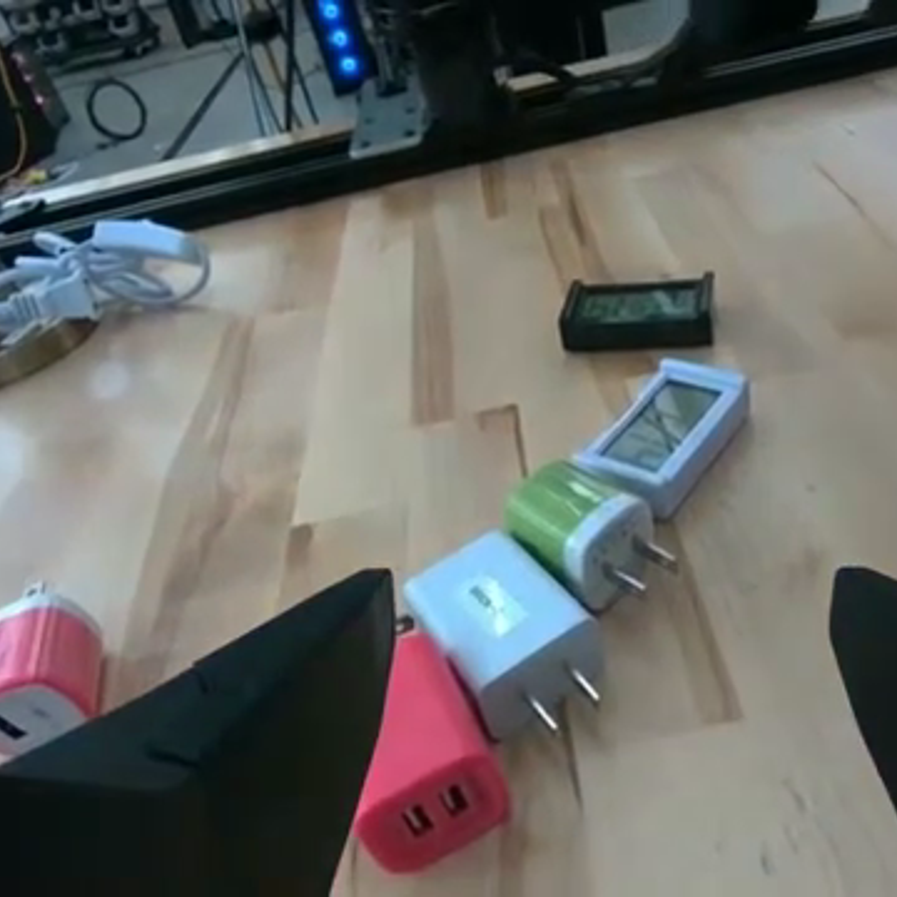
If the white clock near 656,449 stays put and the grey plug adapter near 502,619 is nudged so they separate, which way is the grey plug adapter near 502,619 nudged, left or right, as the camera sees it?
left
Which side, right or left, should the arm veer to avoid clipping the white clock near 656,449?
left
Reading the image from its top edge downward, does the white clock near 656,449 come before the grey plug adapter near 502,619?
yes
